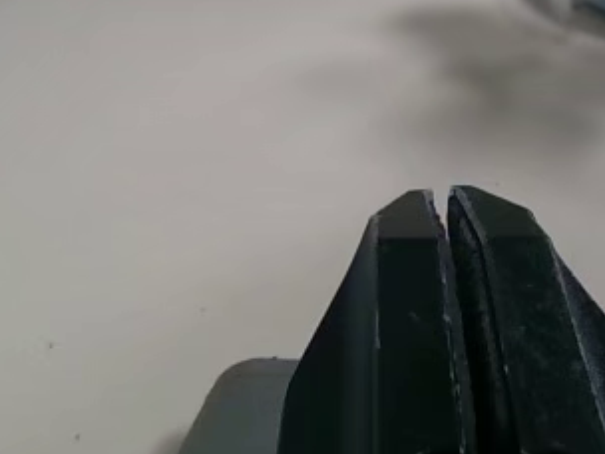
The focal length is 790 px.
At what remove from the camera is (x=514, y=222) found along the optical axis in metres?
0.079

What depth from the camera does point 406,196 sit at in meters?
0.091

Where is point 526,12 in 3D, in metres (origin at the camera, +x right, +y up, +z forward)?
(0.125, 0.120, 0.424)

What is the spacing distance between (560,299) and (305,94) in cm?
29.6

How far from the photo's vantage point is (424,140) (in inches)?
12.64

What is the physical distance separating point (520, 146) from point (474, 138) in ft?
0.062

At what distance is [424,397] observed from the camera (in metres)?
0.062

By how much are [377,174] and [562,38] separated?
15.7 centimetres

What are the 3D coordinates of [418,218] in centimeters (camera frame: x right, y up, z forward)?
(1.2, 0.1, 8.3)

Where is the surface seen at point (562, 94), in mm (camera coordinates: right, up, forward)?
(118, 60, 345)

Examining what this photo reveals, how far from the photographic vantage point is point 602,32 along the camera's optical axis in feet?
1.297

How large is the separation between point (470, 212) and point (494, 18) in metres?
0.366

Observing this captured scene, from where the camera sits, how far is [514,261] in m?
0.074

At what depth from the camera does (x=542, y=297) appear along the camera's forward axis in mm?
70

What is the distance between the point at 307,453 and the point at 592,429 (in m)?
0.022

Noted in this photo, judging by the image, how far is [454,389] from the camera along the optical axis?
6.3cm

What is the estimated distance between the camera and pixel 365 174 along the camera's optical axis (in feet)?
0.999
